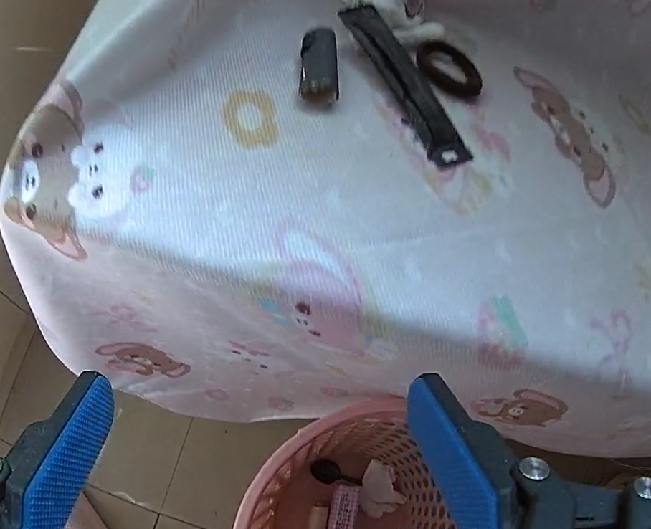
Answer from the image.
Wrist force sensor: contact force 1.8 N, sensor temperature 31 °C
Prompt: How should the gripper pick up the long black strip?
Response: Grasp it gently across the middle.

Prompt: Camera-to-black strip at column 405, row 89 range? Measure in cm. Format: JSON
Response: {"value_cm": 19.2}

Prompt: What's the straight distance from the pink bear-print tablecloth at column 333, row 225 over to the dark cylinder at column 319, row 67? Measure in cm. Format: JSON
Response: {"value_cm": 7.9}

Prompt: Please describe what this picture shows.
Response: A gripper with blue pads is seen above a cloth printed with cartoon animals, on which several small dark items lie, with a container holding assorted items below and a tiled floor visible.

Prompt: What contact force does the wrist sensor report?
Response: The wrist sensor reports a contact force of 1.8 N.

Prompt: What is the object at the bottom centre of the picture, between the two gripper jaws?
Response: It is a pink basket with perforated sides.

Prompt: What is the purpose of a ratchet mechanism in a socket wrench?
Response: It allows the wrench to turn a fastener in one direction while the handle swings back freely in the other.

